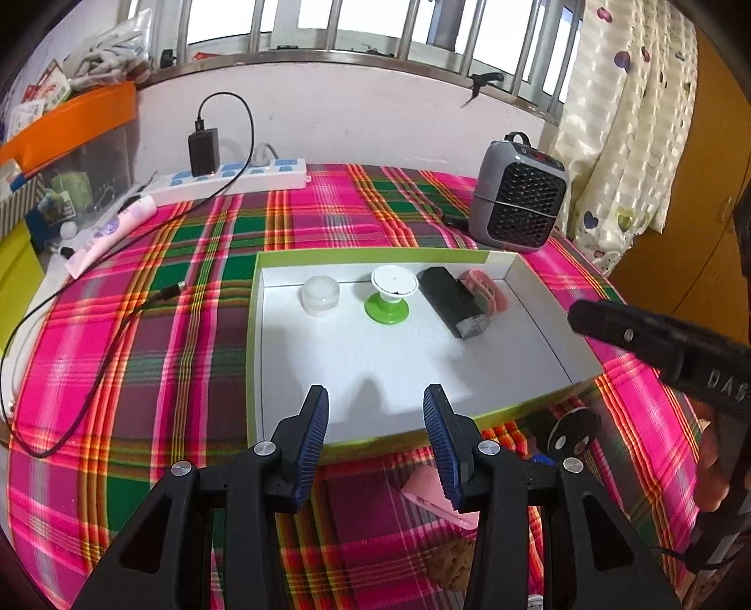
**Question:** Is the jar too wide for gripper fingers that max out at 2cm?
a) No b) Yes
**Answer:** b

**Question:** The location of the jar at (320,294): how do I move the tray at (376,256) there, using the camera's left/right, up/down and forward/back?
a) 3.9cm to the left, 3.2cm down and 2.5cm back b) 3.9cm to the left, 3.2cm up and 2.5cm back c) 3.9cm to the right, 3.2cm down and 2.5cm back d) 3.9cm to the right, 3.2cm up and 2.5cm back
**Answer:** a

